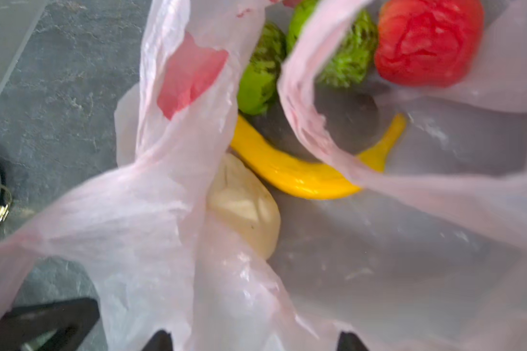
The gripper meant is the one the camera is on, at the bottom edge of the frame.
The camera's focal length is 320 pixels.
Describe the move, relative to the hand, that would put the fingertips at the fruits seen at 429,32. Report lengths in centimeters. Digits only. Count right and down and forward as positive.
11.0, -6.4, 16.5

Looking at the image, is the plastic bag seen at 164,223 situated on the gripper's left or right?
left

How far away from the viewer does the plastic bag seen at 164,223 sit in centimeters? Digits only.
16.5

